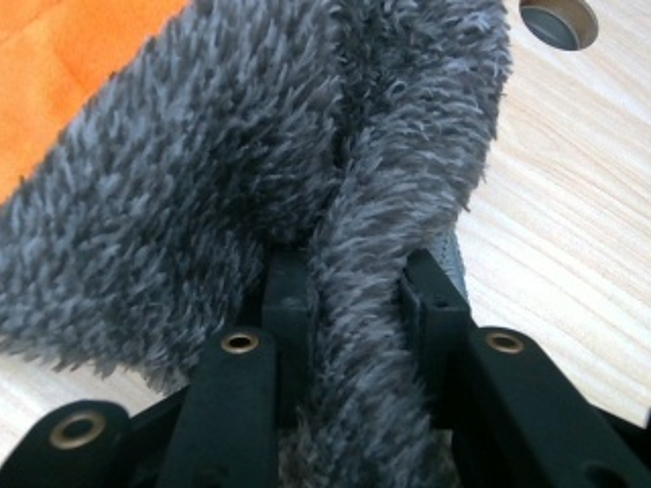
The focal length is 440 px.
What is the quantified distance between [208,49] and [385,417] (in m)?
0.07

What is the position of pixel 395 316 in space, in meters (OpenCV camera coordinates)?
(0.013, 0.014, 0.085)

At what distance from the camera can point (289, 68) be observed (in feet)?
0.27

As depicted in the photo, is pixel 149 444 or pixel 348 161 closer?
pixel 149 444

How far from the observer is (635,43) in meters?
0.27

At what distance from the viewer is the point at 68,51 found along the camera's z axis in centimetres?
10.2

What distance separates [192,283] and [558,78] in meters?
0.24

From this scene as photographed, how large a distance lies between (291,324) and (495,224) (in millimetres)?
163

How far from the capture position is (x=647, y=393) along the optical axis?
0.20 m

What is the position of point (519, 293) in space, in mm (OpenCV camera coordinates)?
(88, 23, 204)

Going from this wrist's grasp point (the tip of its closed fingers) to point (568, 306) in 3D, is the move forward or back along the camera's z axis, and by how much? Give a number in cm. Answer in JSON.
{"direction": "forward", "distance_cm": 9.3}

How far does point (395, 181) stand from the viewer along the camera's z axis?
9.1 centimetres

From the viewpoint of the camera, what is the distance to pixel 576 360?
198 millimetres

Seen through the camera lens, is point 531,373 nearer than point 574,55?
Yes

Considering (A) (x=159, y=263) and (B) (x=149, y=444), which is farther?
(A) (x=159, y=263)

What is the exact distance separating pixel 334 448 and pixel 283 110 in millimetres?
62

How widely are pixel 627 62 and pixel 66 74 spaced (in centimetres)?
29.5

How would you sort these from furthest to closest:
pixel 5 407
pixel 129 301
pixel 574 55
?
pixel 574 55 > pixel 5 407 > pixel 129 301

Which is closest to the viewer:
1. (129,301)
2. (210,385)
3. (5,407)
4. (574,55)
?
(210,385)

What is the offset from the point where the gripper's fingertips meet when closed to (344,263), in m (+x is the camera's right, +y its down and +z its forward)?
(-0.001, -0.005, -0.023)

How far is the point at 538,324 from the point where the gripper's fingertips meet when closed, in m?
0.13

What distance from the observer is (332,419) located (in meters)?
0.08

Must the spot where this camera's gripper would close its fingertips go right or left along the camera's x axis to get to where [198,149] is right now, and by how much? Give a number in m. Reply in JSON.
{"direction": "left", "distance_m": 0.027}

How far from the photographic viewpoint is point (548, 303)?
205 millimetres

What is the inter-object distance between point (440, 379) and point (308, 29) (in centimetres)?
6.7

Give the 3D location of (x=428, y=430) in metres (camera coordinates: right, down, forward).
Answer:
(0.018, 0.032, 0.076)

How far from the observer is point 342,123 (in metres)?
0.09
